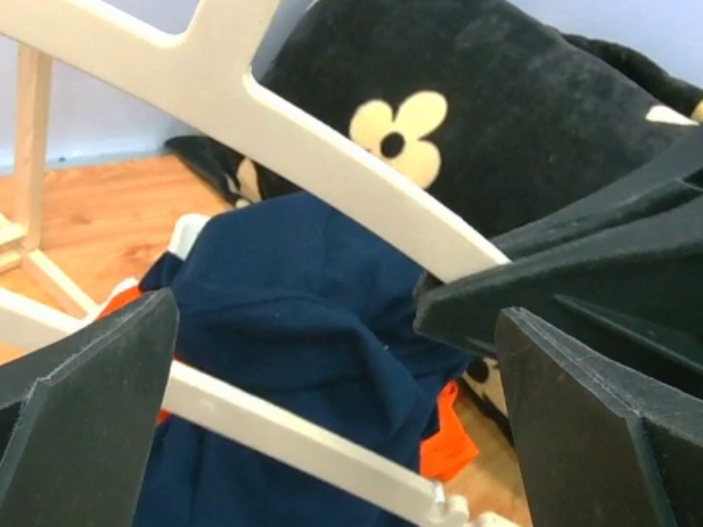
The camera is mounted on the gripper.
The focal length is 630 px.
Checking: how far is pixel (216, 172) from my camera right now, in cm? ~75.7 centimeters
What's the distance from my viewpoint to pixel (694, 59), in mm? ~635 millimeters
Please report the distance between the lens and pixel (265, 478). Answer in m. ~0.332 meters
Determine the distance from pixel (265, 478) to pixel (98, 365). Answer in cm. ~24.8 centimeters
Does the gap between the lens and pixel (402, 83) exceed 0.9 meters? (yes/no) No
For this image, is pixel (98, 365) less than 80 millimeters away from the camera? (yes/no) No
